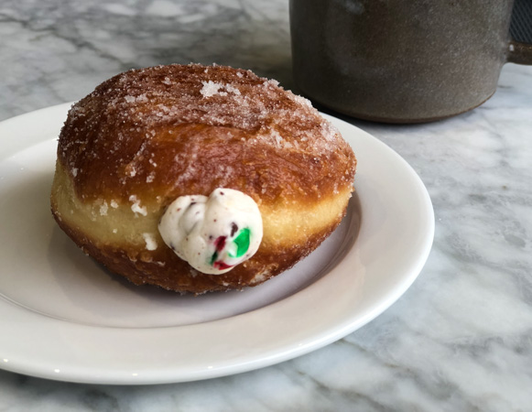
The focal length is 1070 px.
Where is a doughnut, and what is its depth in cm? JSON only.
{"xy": [199, 177], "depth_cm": 32.0}
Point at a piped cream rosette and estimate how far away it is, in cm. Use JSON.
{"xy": [212, 230], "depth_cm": 30.7}
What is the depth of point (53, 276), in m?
0.36
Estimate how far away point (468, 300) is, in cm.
35.9
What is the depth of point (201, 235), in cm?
30.8
